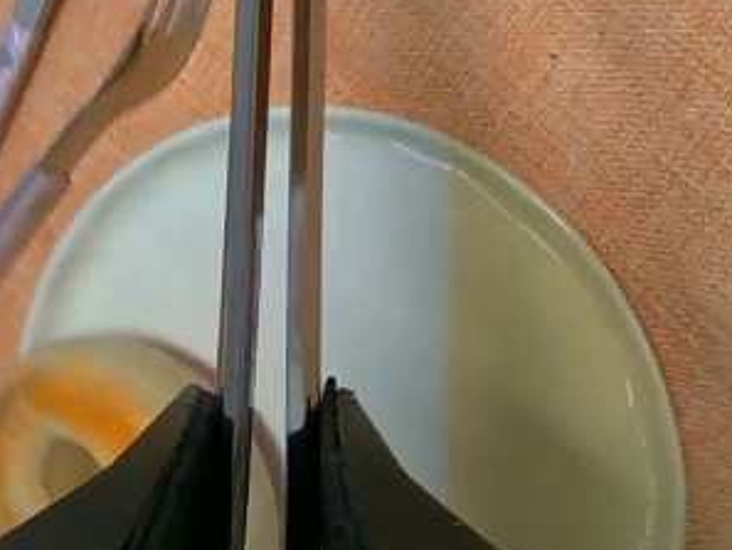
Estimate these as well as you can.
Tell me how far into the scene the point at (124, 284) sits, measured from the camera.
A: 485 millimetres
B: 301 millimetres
B
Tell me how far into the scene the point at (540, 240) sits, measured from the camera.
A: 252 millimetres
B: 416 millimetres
A
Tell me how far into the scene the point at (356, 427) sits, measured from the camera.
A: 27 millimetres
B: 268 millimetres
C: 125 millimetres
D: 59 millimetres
C
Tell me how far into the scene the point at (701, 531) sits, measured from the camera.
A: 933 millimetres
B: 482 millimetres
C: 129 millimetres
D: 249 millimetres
D
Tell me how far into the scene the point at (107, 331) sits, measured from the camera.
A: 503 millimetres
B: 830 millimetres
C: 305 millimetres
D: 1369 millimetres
C
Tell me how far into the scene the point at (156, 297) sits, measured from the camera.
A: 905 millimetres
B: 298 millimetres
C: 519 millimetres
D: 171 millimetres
B
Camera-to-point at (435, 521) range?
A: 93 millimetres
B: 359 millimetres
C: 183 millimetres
A
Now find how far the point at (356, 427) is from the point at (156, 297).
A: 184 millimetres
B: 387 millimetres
A
